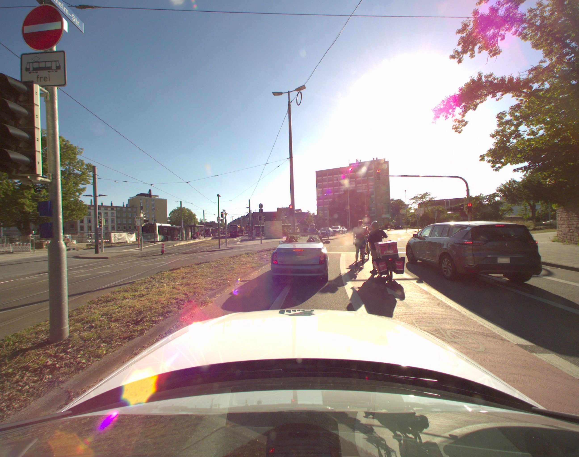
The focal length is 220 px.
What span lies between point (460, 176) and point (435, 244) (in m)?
13.6

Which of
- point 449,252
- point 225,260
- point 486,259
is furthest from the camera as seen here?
point 225,260

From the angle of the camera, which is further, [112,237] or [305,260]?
[112,237]

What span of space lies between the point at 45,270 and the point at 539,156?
27.2 metres

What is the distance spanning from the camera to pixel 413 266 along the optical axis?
8.25 meters

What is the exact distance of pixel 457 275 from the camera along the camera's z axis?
19.3 ft

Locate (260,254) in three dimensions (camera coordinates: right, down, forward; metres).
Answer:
(-1.77, 1.43, 11.62)

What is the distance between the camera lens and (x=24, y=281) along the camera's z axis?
783cm

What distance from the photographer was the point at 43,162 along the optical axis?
8.44ft

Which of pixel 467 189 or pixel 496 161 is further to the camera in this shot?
pixel 467 189

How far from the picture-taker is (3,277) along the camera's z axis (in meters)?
9.01

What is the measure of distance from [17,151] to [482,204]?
4087 inches

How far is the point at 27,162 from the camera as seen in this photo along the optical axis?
98.6 inches

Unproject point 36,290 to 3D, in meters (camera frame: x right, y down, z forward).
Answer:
(-7.52, 1.82, 6.34)

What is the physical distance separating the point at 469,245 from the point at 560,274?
395cm

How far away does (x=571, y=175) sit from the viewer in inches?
444

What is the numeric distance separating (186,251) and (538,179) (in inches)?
1004

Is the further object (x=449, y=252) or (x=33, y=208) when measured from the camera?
(x=33, y=208)

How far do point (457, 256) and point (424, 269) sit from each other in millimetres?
2090

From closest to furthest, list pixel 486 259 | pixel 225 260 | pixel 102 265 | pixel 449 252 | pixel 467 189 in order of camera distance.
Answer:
pixel 486 259, pixel 449 252, pixel 225 260, pixel 102 265, pixel 467 189

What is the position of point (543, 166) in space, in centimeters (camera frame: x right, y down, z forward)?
(1390, -332, 1204)

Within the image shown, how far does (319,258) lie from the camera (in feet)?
20.5

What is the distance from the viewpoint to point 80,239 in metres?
67.0
